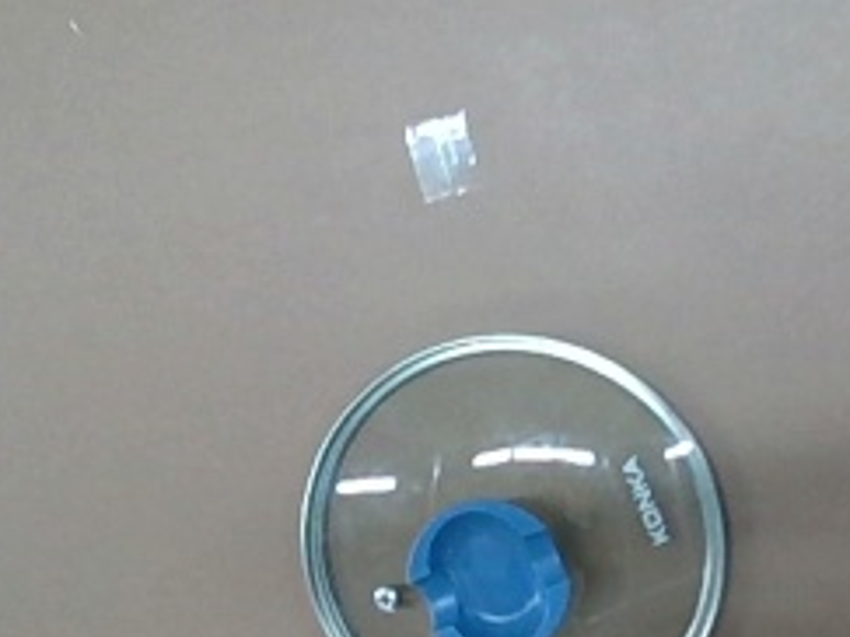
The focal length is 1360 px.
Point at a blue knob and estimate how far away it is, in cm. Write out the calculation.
Location: (491, 572)
Opposite edges: (430, 608), (554, 550)
Size in the image = √((554 − 430)² + (608 − 550)²) = 137 px
Real size ≈ 5.1 cm
Distance from the camera = focal length × real size ÷ size in the image = 1360 × 5.1 ÷ 137 = 50.6 cm
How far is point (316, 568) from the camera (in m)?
0.558
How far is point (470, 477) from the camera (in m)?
0.547
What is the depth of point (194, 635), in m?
0.573
